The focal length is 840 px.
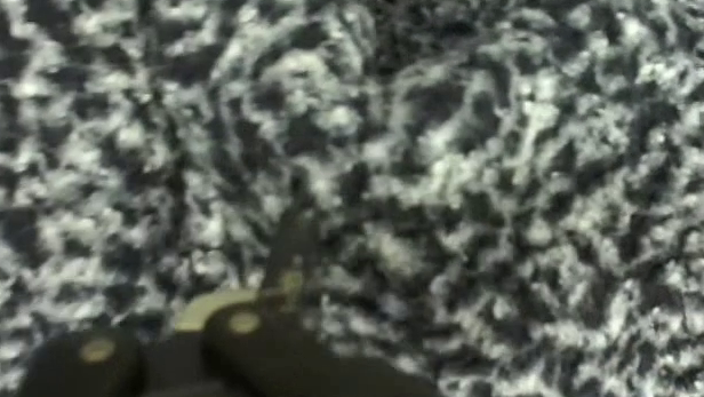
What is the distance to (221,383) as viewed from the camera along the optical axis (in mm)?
114

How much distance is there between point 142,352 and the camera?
0.375 ft

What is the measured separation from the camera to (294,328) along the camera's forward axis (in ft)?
0.38

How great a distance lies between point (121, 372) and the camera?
10.7 cm

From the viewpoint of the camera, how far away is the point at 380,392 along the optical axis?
0.10 meters

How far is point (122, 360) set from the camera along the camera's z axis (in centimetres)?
10.9
